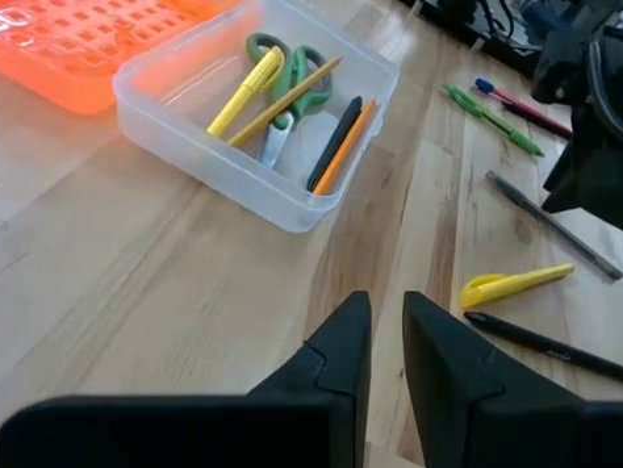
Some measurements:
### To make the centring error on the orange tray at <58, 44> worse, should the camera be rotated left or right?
right

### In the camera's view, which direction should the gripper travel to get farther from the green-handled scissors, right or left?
right

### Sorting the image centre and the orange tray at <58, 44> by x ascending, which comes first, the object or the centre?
the object

